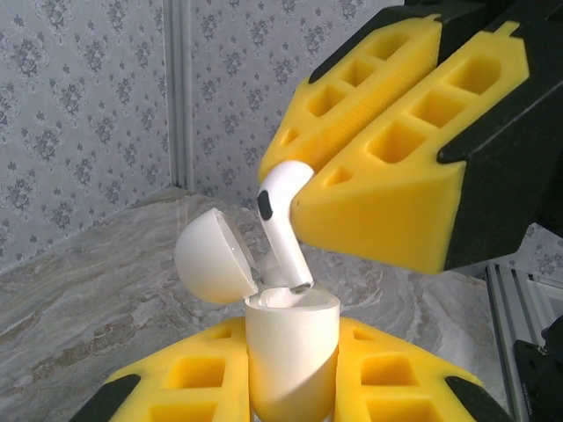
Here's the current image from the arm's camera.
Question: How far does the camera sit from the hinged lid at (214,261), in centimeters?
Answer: 7.0

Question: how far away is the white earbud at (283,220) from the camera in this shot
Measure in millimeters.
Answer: 80

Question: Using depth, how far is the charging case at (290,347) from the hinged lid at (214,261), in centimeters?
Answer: 2.3

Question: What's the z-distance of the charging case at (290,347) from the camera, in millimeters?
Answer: 68

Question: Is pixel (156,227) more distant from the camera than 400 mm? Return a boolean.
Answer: true

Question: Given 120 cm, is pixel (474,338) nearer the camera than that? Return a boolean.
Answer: true

